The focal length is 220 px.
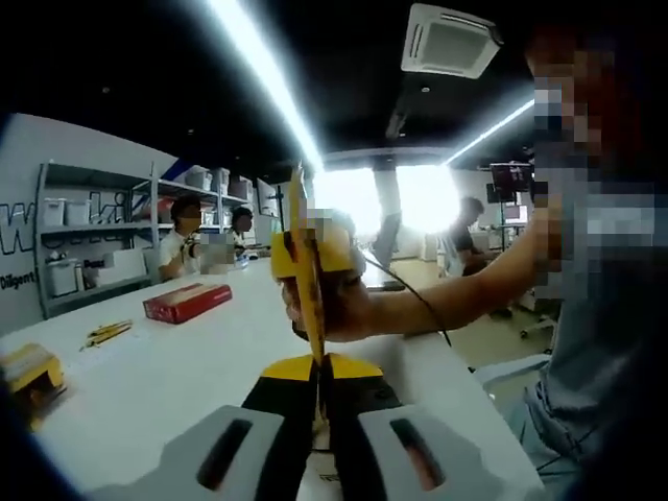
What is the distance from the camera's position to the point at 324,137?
3968 millimetres

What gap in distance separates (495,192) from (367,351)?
283.1 cm

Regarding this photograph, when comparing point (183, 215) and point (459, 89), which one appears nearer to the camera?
point (183, 215)

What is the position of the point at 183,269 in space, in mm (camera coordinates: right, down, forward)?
(-947, 106, 1196)

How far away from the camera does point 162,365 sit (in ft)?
0.773

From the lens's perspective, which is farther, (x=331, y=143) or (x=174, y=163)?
(x=331, y=143)

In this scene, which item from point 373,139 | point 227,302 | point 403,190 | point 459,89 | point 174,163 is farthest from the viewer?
point 403,190

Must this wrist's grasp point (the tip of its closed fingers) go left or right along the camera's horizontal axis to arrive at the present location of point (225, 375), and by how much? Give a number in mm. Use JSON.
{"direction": "left", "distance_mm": 138}

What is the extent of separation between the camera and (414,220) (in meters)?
4.726

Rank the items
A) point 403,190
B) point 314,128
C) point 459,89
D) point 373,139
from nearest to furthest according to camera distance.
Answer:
point 459,89
point 314,128
point 373,139
point 403,190

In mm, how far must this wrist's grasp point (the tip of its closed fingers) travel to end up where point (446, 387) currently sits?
171

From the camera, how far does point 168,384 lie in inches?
7.67

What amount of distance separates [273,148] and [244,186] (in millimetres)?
1057

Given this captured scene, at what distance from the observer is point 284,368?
0.294 feet

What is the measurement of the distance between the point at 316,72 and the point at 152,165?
2263 millimetres

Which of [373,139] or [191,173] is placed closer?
[191,173]

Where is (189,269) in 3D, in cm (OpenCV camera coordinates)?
(-92.2, 10.8, 123.8)

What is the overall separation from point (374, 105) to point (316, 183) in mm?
2414

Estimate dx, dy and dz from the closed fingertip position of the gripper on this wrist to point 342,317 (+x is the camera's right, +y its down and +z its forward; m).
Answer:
(0.018, 0.026, 0.131)

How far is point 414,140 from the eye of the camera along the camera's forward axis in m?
4.017

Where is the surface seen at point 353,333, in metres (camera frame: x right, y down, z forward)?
(0.029, 0.100, 0.261)

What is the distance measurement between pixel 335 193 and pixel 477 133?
3482 mm

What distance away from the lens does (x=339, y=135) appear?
3.969 metres

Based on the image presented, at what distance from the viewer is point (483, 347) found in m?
1.342

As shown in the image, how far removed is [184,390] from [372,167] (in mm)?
5348

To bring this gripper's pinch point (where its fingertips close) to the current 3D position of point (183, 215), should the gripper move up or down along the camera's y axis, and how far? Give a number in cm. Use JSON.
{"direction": "up", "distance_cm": 30.9}

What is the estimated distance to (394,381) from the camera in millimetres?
216
